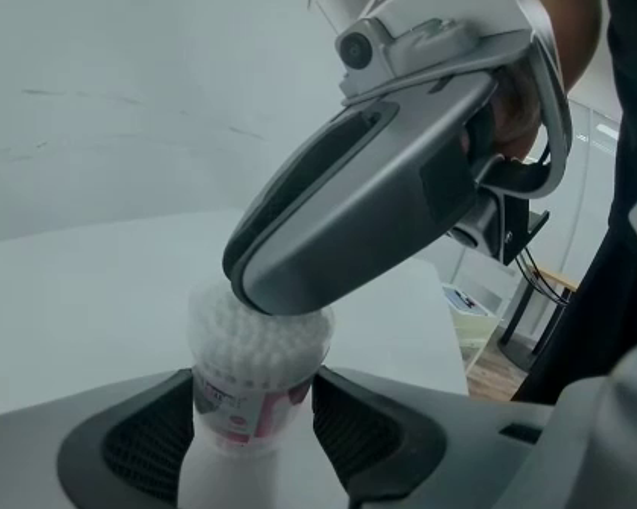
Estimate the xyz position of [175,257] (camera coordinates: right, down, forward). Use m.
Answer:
(-0.206, 0.004, 0.291)

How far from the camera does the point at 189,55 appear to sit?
53.8 cm

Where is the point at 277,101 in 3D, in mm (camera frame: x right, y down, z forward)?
(-171, -788, 1041)

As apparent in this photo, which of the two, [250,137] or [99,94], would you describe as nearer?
[99,94]

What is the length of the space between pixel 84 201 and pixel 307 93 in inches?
53.86

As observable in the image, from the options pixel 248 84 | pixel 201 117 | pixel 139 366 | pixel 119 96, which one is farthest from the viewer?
pixel 248 84

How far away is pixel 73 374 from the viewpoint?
0.086 m

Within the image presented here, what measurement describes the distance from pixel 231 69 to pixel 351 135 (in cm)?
96.9

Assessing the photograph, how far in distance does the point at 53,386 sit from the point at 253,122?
1.109m

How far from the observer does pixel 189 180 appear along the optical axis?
0.708 meters

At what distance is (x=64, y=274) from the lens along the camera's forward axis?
0.164 meters

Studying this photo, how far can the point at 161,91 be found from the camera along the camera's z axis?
0.505 metres

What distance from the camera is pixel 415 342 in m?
0.243

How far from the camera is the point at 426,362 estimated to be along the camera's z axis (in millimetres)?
216

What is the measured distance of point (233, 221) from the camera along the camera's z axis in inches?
21.77

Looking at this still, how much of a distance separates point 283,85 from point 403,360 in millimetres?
1313

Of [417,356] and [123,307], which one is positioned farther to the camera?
[417,356]
